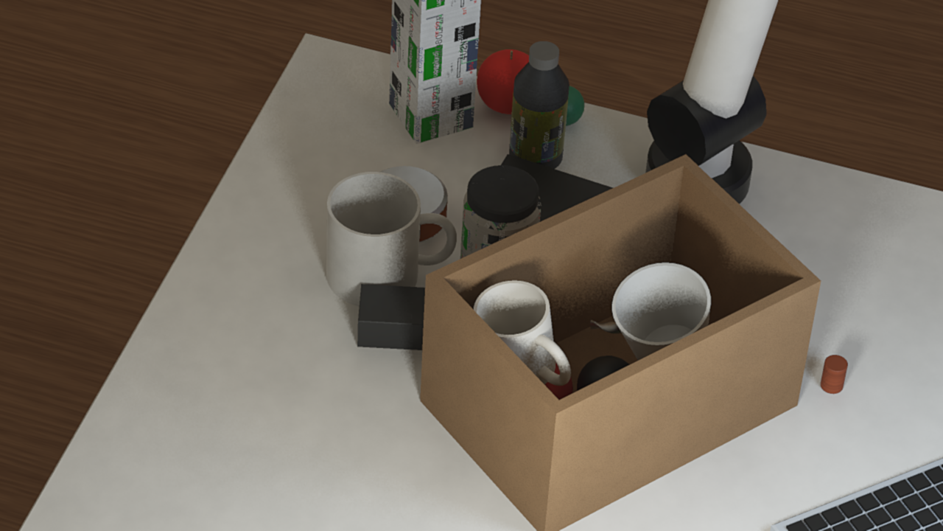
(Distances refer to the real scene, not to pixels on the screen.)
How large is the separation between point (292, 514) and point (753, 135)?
1.540 metres

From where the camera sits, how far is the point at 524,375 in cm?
243.0

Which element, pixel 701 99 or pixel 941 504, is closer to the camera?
pixel 941 504

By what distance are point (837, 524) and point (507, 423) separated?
1.040 feet

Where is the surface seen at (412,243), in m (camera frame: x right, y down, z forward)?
(-0.057, -0.022, 2.683)

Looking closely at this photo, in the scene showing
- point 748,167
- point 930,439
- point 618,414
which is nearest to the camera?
point 618,414

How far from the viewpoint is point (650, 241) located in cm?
267.6

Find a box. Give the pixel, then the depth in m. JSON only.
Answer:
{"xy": [391, 317], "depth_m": 2.657}

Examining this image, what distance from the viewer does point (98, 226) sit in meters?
3.718

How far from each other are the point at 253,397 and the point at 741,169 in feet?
1.862

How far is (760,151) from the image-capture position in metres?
2.901

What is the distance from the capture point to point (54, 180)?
377.6 centimetres

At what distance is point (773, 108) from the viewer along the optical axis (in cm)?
394.5

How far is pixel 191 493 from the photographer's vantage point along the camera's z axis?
2539 mm

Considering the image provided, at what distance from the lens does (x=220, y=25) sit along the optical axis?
4.020 m

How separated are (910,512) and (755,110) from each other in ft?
1.527

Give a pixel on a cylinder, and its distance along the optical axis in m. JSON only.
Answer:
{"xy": [834, 374], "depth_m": 2.642}

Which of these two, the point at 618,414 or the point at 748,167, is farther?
the point at 748,167

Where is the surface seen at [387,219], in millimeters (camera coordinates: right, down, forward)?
(-84, -46, 2749)
